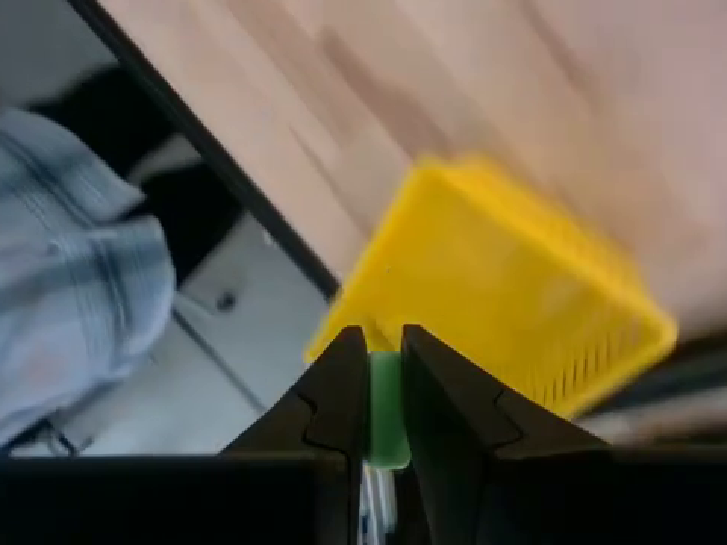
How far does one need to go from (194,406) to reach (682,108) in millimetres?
2066

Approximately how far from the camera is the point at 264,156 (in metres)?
0.286

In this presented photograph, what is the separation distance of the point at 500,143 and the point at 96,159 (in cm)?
53.7

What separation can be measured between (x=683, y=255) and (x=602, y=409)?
9.6 cm

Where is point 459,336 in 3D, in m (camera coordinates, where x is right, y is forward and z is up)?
(0.056, 0.290, -0.037)

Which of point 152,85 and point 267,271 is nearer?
point 152,85

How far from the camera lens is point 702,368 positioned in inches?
8.52

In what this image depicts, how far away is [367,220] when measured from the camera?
10.85 inches

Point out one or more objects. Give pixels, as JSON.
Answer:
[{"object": "light-green eraser block", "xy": [386, 409]}]

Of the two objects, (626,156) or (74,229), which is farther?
(74,229)

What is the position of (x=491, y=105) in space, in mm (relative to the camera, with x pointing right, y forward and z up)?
(54, 211, 71)

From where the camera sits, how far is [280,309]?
145.3 cm

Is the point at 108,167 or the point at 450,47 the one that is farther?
the point at 108,167

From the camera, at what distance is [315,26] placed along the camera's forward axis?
0.229 m

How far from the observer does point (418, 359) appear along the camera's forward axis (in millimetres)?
88

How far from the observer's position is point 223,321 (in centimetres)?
162.6

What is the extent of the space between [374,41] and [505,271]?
0.127m

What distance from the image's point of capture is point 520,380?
263 mm
